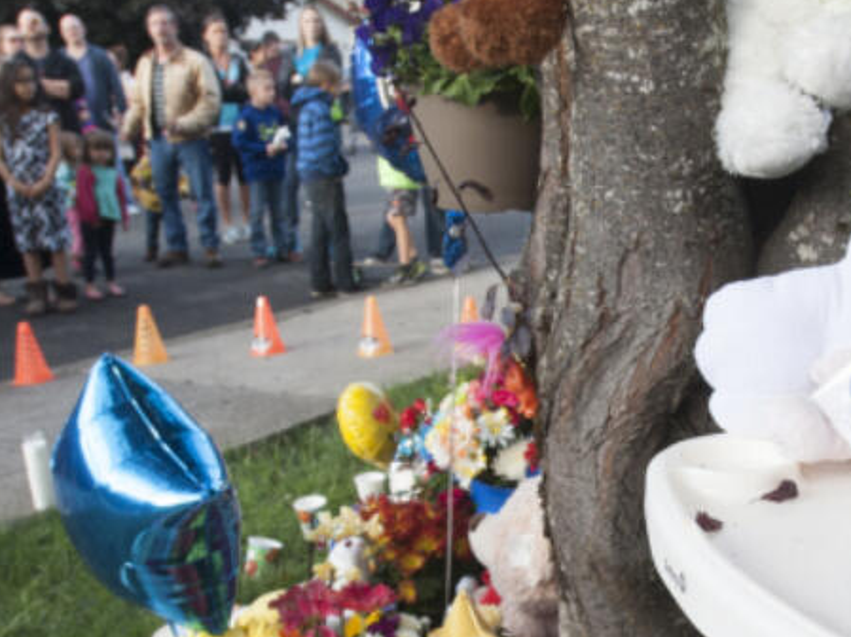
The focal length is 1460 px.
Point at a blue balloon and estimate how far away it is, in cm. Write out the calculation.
Position in the image: (148, 497)
Edge pixels: (90, 370), (211, 632)
Apparent size = √((211 - 90)² + (632 - 370)²) = 289 px
True size ≈ 26.1 cm
Depth = focal length × true size / apparent size = 1460 × 26.1 / 289 = 131.9 cm
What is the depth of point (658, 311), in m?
1.267
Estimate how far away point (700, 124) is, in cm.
121.9
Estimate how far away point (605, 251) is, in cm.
127.5
